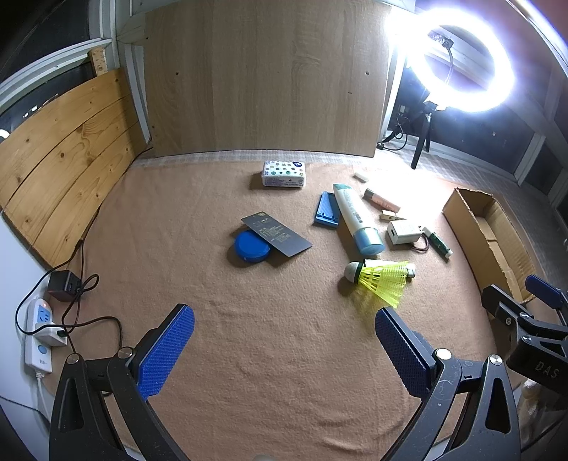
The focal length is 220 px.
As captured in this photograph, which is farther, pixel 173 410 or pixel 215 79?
pixel 215 79

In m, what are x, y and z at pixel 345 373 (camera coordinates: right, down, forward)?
(0.067, 0.147, 0.196)

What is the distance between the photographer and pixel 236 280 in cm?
26.4

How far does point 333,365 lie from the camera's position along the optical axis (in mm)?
202

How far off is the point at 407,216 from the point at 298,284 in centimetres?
24.2

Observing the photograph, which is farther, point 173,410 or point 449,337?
point 449,337

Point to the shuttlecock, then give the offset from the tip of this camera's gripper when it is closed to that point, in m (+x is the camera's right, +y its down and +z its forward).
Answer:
(382, 278), offset (0.125, 0.017, 0.120)

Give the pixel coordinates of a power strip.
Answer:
(39,337)

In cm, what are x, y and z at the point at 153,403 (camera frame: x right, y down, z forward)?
(-14.6, 18.6, 15.7)

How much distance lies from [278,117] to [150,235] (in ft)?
1.065

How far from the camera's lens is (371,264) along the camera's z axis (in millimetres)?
265

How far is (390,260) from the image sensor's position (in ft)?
0.954

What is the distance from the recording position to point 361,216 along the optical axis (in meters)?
0.301

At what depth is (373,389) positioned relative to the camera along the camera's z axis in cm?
18.1

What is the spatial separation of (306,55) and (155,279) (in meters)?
0.458

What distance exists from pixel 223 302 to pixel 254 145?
35.4 centimetres

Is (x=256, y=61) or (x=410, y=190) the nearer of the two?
(x=256, y=61)

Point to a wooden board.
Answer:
(263, 78)

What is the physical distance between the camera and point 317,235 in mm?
315

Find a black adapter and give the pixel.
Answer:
(64,285)

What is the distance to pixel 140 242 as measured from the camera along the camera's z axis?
29.1 cm
